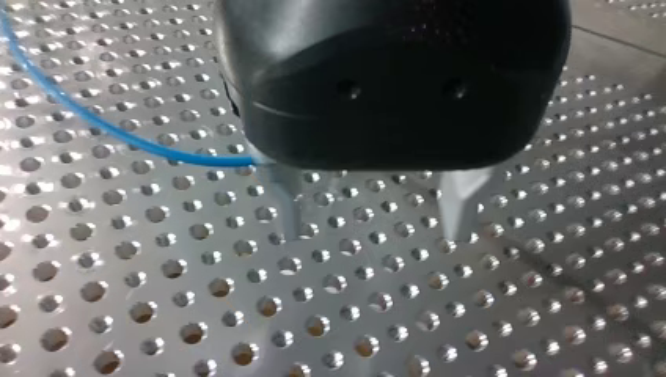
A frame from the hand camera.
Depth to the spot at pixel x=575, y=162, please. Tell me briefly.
Roughly 10.6 inches from the viewpoint.

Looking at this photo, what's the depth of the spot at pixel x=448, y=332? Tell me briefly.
Roughly 7.4 inches from the viewpoint.

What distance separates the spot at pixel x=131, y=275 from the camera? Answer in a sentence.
That's 7.2 inches.

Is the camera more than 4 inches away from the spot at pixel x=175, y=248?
yep

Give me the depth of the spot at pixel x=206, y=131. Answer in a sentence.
I'd estimate 9.3 inches.

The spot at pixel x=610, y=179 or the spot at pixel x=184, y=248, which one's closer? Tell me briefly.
The spot at pixel x=184, y=248, it seems.

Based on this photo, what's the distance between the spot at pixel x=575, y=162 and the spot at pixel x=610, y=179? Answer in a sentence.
They're about 0.8 inches apart.

